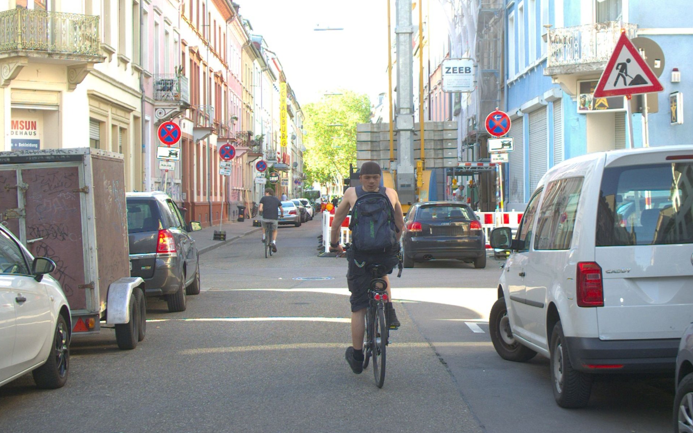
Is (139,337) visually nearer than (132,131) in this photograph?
Yes

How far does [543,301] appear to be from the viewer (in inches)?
386

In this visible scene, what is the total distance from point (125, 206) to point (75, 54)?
633 inches

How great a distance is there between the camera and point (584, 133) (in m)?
29.8

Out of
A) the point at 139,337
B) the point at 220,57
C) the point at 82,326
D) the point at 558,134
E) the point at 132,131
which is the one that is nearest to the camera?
the point at 82,326

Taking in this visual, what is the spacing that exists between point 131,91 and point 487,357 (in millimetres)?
25731

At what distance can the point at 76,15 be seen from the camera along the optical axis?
1171 inches

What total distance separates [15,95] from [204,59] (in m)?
25.6

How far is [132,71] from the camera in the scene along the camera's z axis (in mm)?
36210

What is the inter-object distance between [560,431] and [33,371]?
3795 millimetres

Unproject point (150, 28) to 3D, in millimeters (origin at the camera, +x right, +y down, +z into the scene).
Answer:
(-6214, -5908, 39502)

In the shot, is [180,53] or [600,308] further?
[180,53]

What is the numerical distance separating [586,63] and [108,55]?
437 inches

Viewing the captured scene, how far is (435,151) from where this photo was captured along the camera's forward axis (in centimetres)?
3914

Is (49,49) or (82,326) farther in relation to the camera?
(49,49)

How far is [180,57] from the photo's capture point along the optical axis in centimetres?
4647

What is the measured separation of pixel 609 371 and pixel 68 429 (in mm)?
3584

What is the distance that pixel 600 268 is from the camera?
8.28m

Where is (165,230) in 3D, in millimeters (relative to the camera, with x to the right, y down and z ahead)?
(-2315, 174, 15929)

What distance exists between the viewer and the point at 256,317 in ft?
50.7

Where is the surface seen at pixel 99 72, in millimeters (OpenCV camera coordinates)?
(-5817, -3383, 29368)

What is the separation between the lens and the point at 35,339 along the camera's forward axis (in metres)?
8.86

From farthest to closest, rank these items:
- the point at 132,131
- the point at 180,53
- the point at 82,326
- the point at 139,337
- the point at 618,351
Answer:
1. the point at 180,53
2. the point at 132,131
3. the point at 139,337
4. the point at 82,326
5. the point at 618,351
